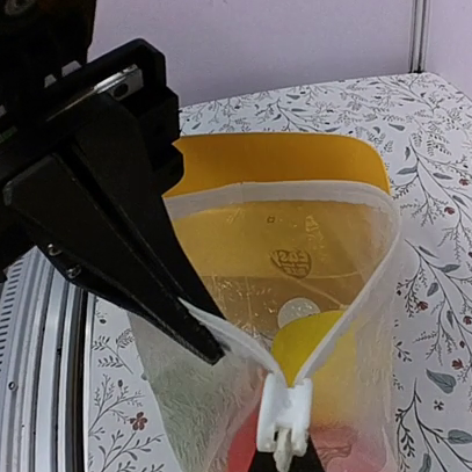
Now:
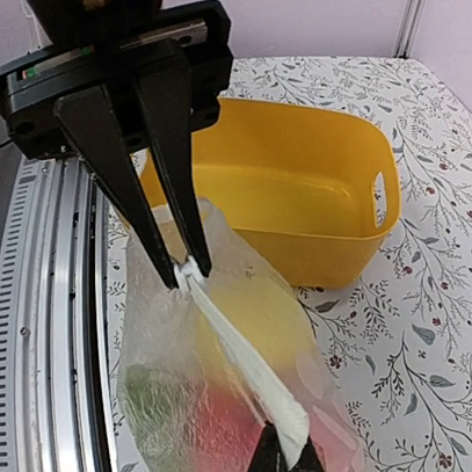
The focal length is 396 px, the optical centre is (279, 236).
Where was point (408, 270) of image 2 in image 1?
[423, 306]
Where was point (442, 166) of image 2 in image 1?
[463, 181]
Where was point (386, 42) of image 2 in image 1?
[398, 58]
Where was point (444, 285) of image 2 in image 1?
[467, 320]
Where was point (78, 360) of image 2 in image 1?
[60, 413]
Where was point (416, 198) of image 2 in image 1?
[433, 221]
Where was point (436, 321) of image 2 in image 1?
[457, 364]
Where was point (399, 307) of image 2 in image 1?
[411, 351]
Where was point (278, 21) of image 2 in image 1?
[279, 51]
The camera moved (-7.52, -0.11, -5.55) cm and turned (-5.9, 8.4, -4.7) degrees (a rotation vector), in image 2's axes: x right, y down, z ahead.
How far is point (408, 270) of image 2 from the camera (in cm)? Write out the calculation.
In image 1: (423, 306)
Lens distortion: too large to triangulate
Depth by eye ≈ 48.4 cm
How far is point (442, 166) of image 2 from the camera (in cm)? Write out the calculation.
In image 1: (463, 181)
Lens distortion: too large to triangulate
Depth by eye ≈ 62.3 cm
